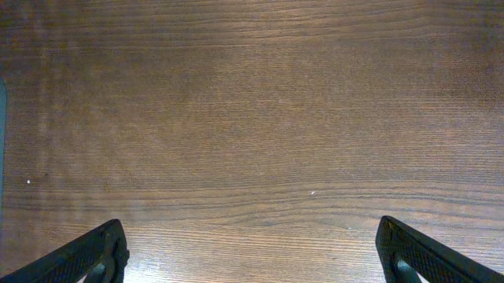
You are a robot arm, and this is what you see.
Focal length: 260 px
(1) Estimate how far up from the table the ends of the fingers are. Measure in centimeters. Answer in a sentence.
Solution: The tool tip's height over the table is 14.5 centimetres.
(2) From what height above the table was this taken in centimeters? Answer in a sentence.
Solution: The camera is 23.9 centimetres above the table.
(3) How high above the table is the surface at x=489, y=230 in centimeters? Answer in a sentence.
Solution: Measured up from the table, the surface at x=489, y=230 is at 0.0 centimetres.
